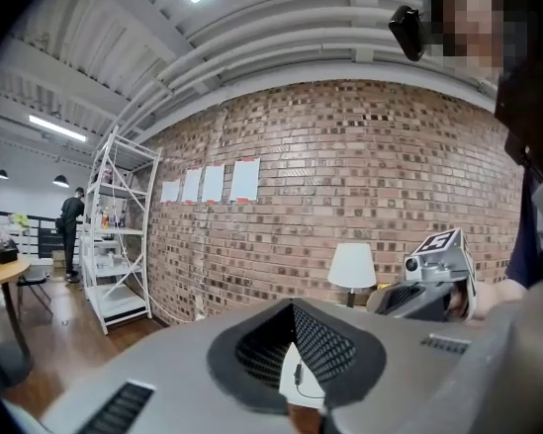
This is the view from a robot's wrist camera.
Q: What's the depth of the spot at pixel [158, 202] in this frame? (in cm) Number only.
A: 139.4
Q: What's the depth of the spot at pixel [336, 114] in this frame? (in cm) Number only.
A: 85.2
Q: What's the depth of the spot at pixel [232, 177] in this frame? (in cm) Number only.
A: 106.6
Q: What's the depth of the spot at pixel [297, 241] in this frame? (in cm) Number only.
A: 84.3
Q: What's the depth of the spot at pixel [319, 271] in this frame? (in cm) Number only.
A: 77.4
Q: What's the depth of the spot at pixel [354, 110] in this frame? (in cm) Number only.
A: 81.1
